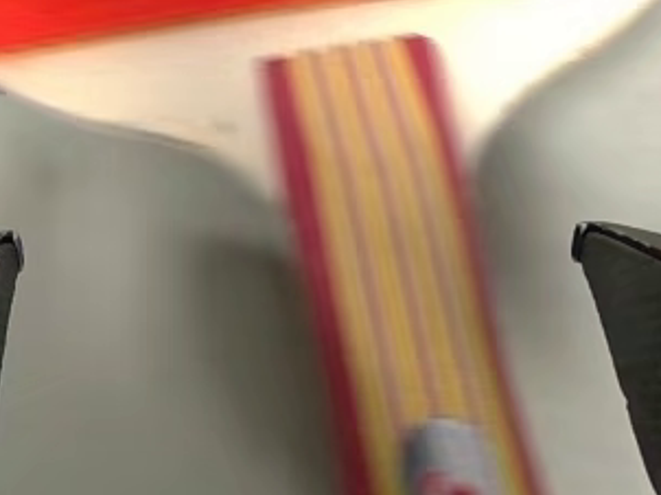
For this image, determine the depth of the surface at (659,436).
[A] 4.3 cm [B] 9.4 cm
B
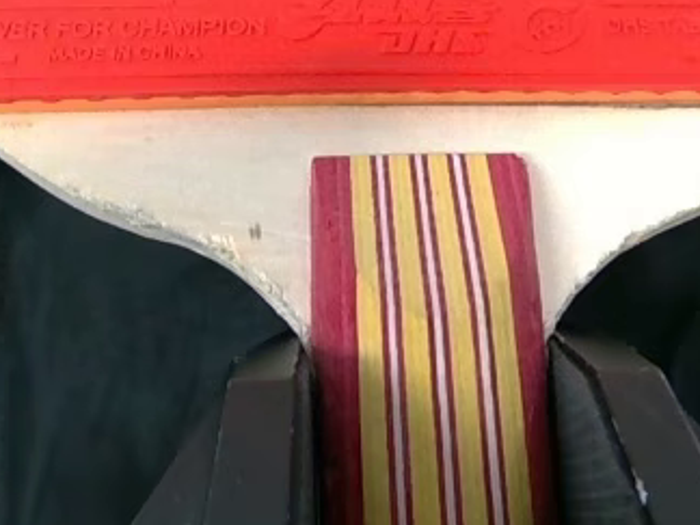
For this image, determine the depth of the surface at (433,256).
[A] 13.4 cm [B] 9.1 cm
B
